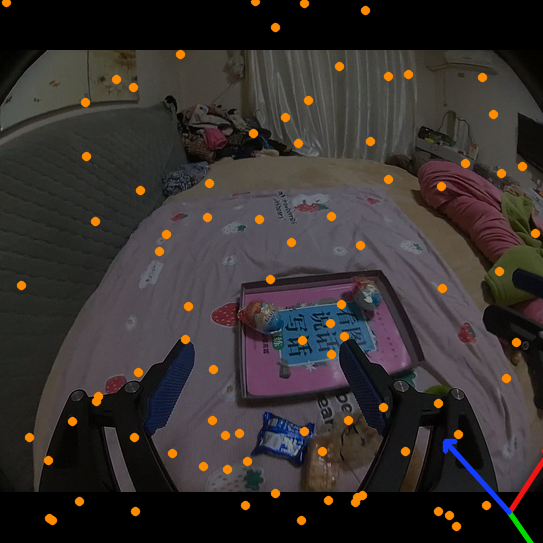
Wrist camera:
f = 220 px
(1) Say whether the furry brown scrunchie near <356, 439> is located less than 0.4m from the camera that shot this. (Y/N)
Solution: Y.
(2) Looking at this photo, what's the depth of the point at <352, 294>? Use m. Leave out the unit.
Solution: 0.421
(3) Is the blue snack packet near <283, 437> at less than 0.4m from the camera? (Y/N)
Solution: Y.
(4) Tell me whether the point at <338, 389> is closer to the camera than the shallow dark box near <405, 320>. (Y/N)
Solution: Y.
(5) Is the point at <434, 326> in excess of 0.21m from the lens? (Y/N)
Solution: Y.
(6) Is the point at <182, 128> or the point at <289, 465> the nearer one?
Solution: point at <289, 465>
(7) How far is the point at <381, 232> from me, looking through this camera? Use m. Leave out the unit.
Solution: 0.573
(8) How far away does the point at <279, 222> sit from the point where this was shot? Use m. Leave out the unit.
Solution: 0.630
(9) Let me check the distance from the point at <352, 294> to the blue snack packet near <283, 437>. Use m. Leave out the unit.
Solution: 0.301
